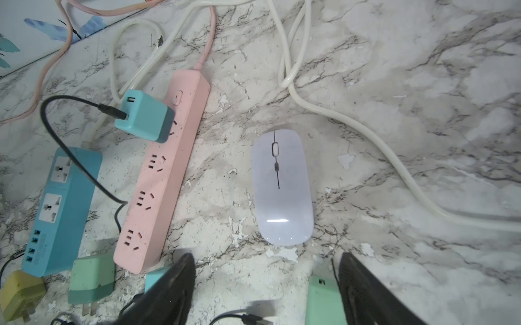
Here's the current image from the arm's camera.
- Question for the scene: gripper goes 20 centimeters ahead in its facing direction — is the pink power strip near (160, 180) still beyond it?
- no
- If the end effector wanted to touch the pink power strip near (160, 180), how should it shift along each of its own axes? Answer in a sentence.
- The gripper should go 11.7 centimeters to the left, 2.3 centimeters down and 11.3 centimeters forward.
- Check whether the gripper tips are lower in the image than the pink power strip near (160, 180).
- Yes.
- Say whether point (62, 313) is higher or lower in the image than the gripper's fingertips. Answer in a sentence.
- In the image, point (62, 313) appears lower than the gripper's fingertips.
